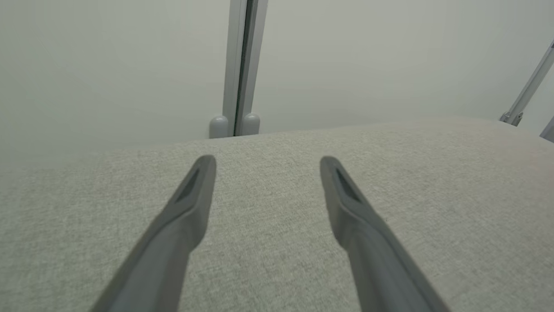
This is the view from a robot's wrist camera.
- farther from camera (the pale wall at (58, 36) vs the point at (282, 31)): The point at (282, 31).
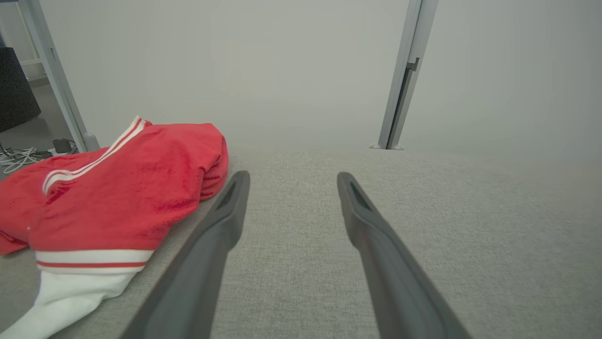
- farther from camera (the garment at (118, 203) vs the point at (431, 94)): The point at (431, 94).
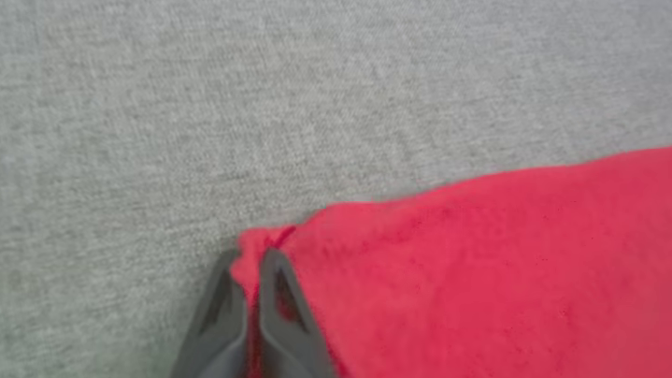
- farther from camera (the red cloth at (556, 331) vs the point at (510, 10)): The point at (510, 10).
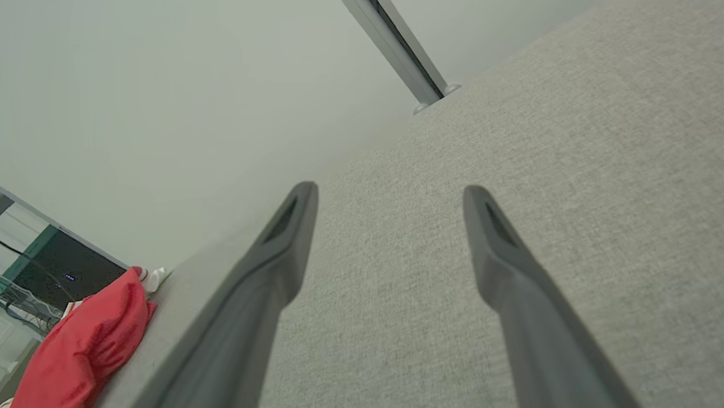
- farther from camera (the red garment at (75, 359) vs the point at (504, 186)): The red garment at (75, 359).
